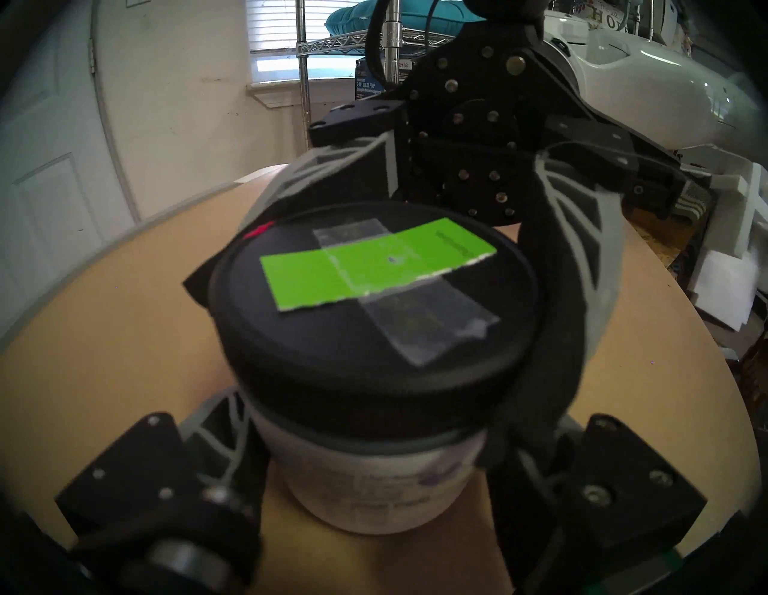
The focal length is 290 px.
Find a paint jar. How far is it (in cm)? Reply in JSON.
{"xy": [374, 387], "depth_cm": 4.5}
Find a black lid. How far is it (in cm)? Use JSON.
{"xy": [321, 366], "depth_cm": 4.6}
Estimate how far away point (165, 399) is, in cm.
11.6
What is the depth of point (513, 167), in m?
0.113
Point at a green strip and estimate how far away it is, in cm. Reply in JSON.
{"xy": [329, 286], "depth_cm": 6.3}
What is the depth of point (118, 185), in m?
0.683
